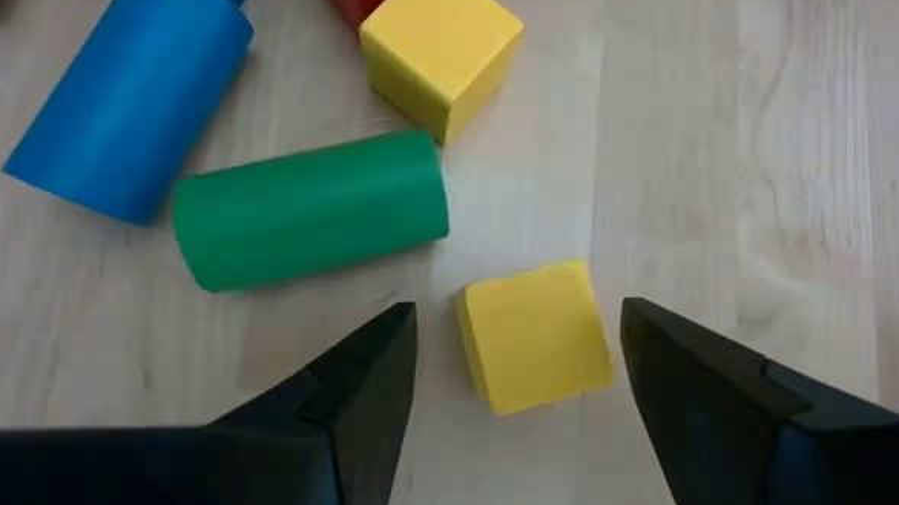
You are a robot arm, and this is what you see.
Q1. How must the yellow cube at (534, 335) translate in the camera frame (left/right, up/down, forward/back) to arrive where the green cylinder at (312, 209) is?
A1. 0.05 meters to the left; 0.03 meters up; 0.00 meters forward.

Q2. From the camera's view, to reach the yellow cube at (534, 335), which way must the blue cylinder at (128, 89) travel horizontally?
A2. Right.

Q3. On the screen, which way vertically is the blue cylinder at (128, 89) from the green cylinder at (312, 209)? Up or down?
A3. Up.

